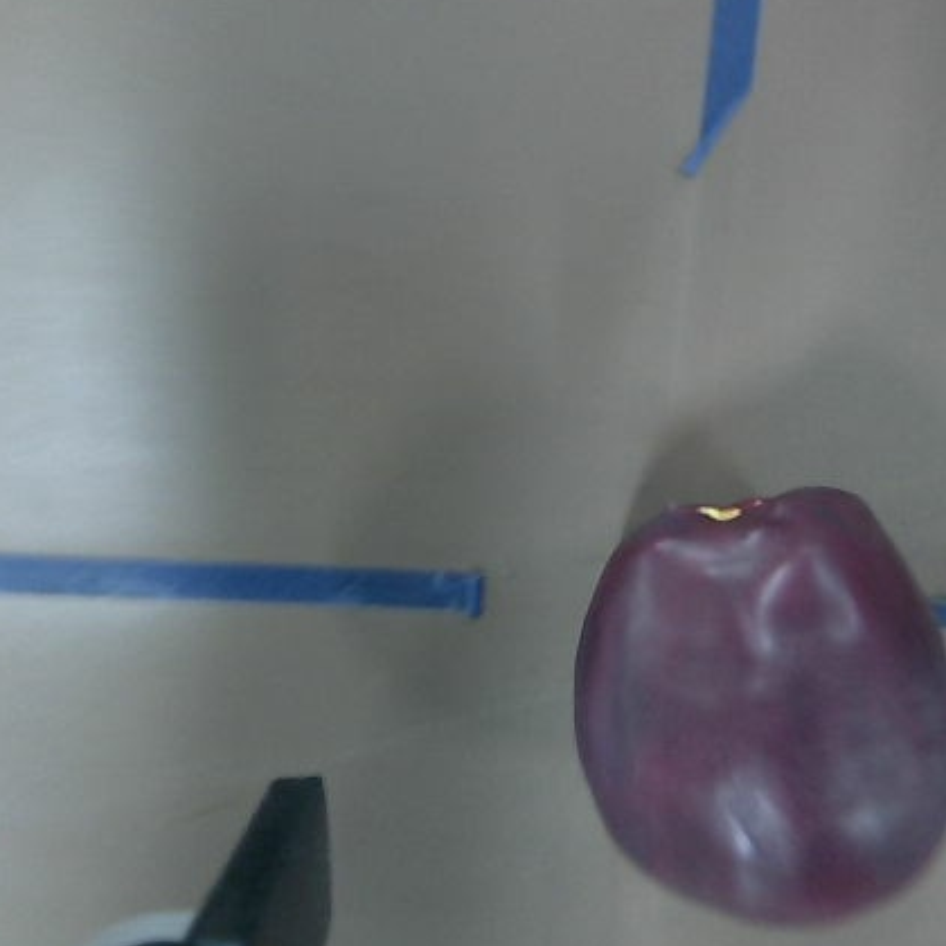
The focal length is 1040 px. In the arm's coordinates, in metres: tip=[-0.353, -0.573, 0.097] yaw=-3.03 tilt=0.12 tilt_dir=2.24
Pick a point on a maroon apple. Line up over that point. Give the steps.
Maroon apple: pixel (805, 798)
Spot straight below the gripper: (603, 648)
Error right in the image ≈ 0.036 m
Error up in the image ≈ -0.022 m
Image right, in the arm's axes = (cos(yaw), sin(yaw)) = (cos(-3.03), sin(-3.03)) = (-0.994, -0.111)
Image up, in the arm's axes = (-sin(yaw), cos(yaw)) = (0.111, -0.994)
Move = error right × image right + error up × image up = 0.036 × (-0.994, -0.111) + (-0.022) × (0.111, -0.994) = (-0.038, 0.018) m
Goal = tip + move = (-0.353, -0.573) + (-0.038, 0.018) = (-0.391, -0.555) m
Length of the move = √((-0.038)² + 0.018²) = 0.042 m
Lined up before moving (within 0.02 m)? 0.042 ≥ 0.02, so no
